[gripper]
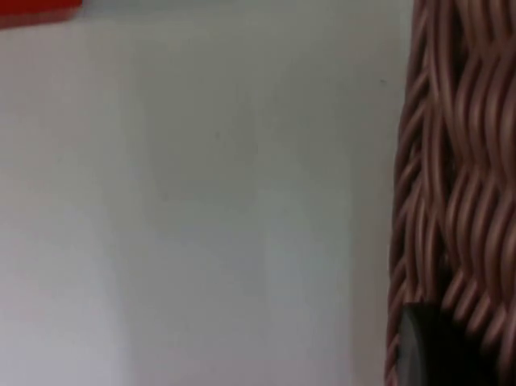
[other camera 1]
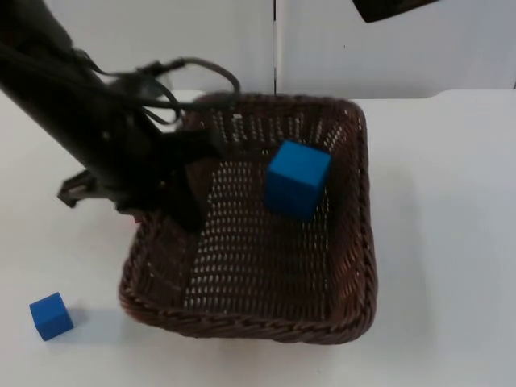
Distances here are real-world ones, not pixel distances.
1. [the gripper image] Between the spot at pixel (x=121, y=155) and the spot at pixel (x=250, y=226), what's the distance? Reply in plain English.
approx 5.6 cm
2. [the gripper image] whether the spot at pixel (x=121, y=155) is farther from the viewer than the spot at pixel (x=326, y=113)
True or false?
False
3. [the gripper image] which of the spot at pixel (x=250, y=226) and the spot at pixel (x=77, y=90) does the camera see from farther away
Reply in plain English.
It's the spot at pixel (x=250, y=226).
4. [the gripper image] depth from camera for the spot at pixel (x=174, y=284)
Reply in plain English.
Maybe 18.4 cm.
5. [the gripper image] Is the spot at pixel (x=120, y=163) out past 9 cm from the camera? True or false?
True
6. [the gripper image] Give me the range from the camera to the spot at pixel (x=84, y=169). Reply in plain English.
Estimated at 16.5 cm.
